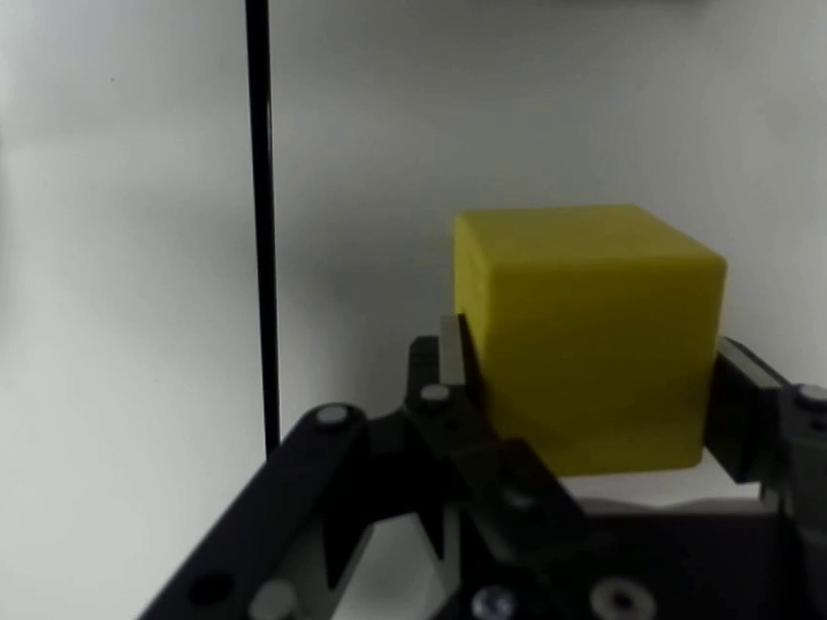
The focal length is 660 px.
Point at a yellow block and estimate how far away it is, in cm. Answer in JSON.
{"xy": [588, 287], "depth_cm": 13.5}
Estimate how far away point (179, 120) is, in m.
0.22
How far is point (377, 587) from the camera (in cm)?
31.6
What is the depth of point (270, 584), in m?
0.08
